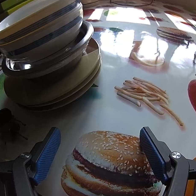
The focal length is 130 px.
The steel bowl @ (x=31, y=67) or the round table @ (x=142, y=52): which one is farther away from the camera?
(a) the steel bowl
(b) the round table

b

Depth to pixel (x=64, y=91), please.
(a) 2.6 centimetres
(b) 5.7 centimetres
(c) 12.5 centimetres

c

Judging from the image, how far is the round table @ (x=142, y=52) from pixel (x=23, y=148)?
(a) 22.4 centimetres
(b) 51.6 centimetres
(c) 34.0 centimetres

a

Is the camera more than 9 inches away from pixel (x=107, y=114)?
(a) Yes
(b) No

b

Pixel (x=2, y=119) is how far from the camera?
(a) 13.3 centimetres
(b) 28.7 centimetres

a

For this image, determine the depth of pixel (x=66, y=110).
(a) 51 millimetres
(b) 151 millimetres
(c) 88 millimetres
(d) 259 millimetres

b

